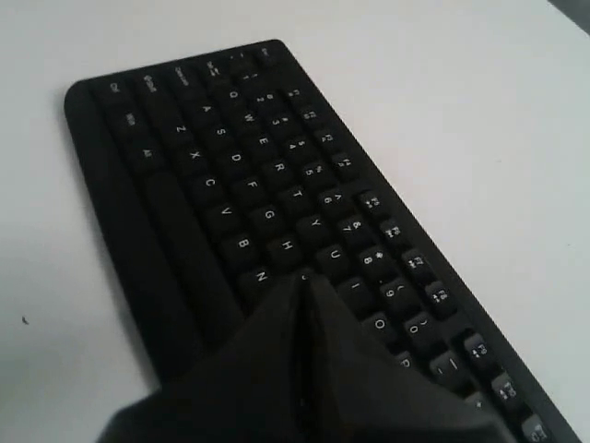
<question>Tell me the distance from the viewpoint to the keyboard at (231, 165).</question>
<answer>~24.0cm.</answer>
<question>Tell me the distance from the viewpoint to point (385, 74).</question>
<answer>~34.0cm.</answer>
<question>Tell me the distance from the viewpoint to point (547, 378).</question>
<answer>~23.6cm.</answer>
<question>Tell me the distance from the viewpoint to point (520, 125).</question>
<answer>~34.2cm.</answer>
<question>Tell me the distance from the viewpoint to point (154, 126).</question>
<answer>~24.5cm.</answer>
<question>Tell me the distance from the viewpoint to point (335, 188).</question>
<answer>~24.5cm.</answer>
